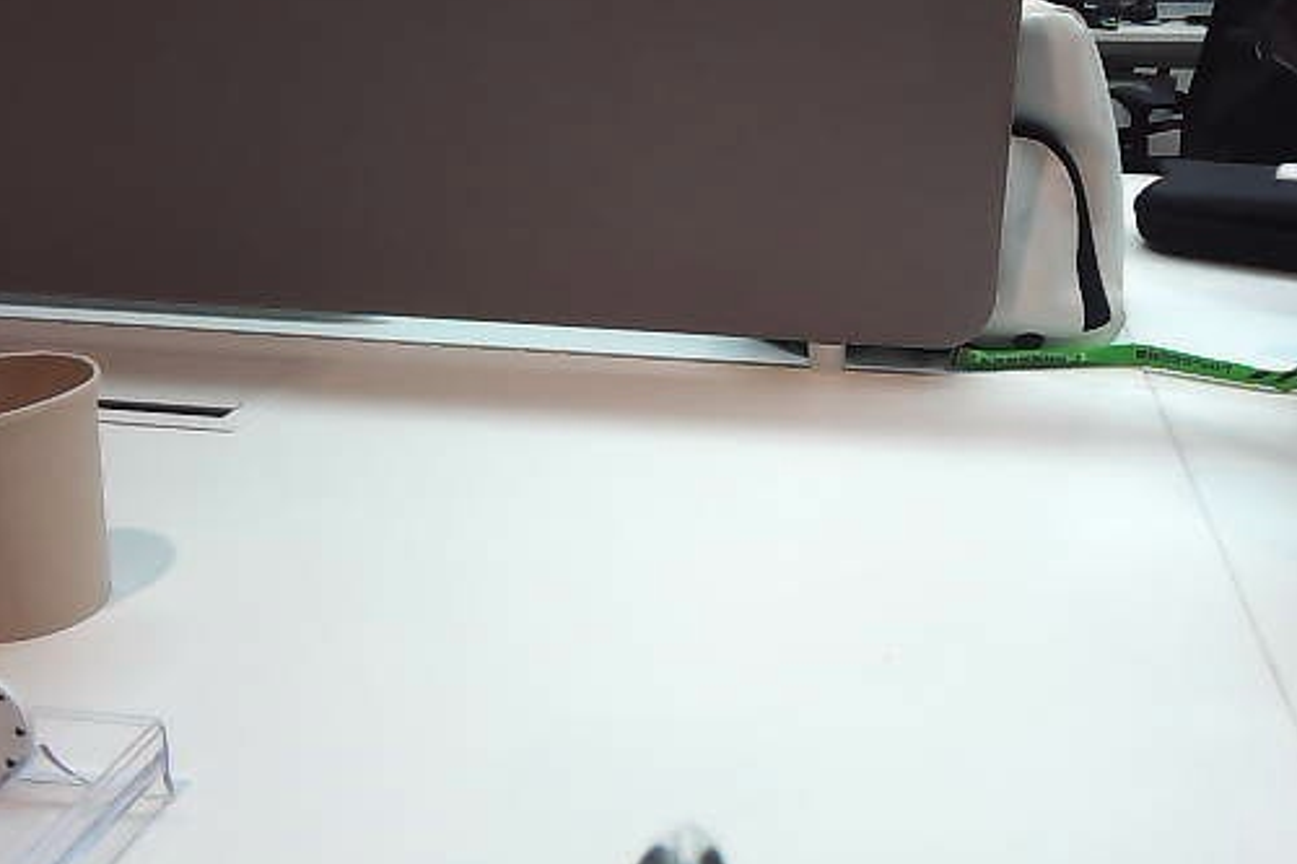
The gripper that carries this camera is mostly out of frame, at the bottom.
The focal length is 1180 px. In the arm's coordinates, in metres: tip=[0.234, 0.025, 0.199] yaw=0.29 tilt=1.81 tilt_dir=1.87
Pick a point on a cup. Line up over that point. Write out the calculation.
Cup: pixel (27, 470)
Going straight down, the gripper lands: below the image
Error right in the image ≈ -0.273 m
Error up in the image ≈ 0.311 m
Image right, in the arm's axes = (cos(yaw), sin(yaw)) = (cos(0.29), sin(0.29)) = (0.958, 0.286)
Image up, in the arm's axes = (-sin(yaw), cos(yaw)) = (-0.286, 0.958)
Move = error right · image right + error up · image up = -0.273 · (0.958, 0.286) + 0.311 · (-0.286, 0.958) = (-0.350, 0.220) m
Goal = tip + move = (0.234, 0.025) + (-0.350, 0.220) = (-0.116, 0.245) m
Distance to move = √((-0.350)² + 0.220²) = 0.413 m
Lined up before the move (within 0.02 m)? 0.413 ≥ 0.02, so no
